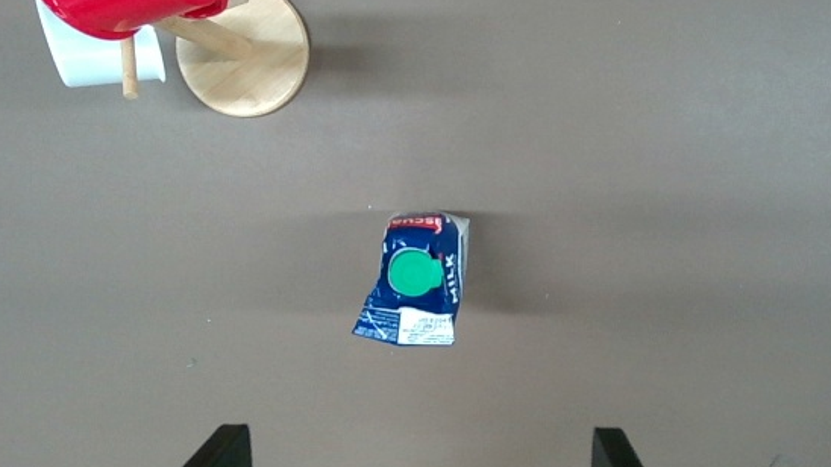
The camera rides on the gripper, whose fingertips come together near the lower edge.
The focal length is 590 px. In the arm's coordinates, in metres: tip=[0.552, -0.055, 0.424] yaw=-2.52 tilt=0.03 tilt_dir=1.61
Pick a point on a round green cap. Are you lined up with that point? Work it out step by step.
Round green cap: pixel (414, 272)
Going straight down, the gripper lands at: (450, 288)
Error right in the image ≈ -0.023 m
Error up in the image ≈ 0.015 m
Image right, in the arm's axes = (cos(yaw), sin(yaw)) = (cos(-2.52), sin(-2.52)) = (-0.813, -0.582)
Image up, in the arm's axes = (-sin(yaw), cos(yaw)) = (0.582, -0.813)
Move = error right × image right + error up × image up = -0.023 × (-0.813, -0.582) + 0.015 × (0.582, -0.813) = (0.027, 0.001) m
Goal = tip + move = (0.552, -0.055) + (0.027, 0.001) = (0.579, -0.054) m
Distance to move = √(0.027² + 0.001²) = 0.027 m
Lined up (within 0.02 m)? 0.027 ≥ 0.02, so no
